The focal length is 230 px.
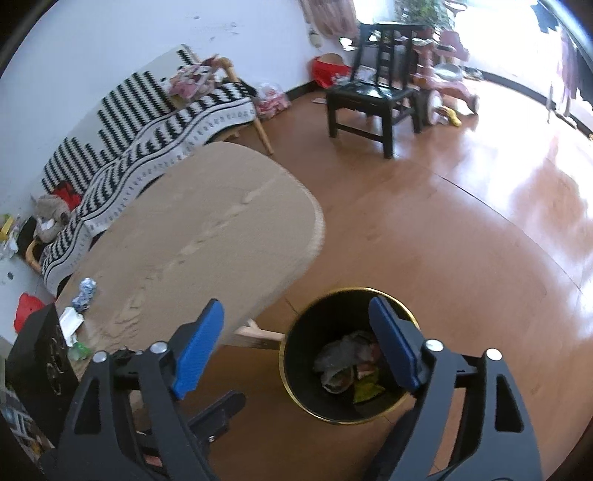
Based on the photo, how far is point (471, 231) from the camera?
2.120 ft

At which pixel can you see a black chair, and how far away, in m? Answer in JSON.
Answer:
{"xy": [371, 93], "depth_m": 0.899}

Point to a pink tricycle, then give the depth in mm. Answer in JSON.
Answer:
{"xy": [445, 74], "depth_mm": 879}

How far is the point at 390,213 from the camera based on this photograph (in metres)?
0.806

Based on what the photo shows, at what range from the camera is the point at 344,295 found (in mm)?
424

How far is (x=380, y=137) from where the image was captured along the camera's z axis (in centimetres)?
95.0

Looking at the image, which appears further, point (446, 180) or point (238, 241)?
point (446, 180)

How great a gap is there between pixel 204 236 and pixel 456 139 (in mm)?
1334

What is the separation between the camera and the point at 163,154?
879 millimetres

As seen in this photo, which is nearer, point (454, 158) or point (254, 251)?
point (254, 251)

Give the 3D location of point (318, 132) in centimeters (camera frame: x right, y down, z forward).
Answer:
(13.0, -70.2, 132.1)

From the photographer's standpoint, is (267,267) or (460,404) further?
(460,404)

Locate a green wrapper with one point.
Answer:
(80, 350)

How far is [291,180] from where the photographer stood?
0.340 metres

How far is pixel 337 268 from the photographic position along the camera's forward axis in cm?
74.7

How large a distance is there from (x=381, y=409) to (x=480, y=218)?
0.768 m

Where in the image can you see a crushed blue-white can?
[88,291]

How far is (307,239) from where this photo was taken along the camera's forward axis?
0.868ft

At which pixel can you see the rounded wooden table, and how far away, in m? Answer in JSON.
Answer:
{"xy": [204, 222], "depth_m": 0.348}

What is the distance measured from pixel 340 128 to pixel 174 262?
3.782ft

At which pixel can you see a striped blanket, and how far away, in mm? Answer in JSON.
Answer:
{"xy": [148, 122], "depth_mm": 1108}

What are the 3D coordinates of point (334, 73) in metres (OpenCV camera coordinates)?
(0.338, -1.578, 1.655)

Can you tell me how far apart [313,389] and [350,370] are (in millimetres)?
115
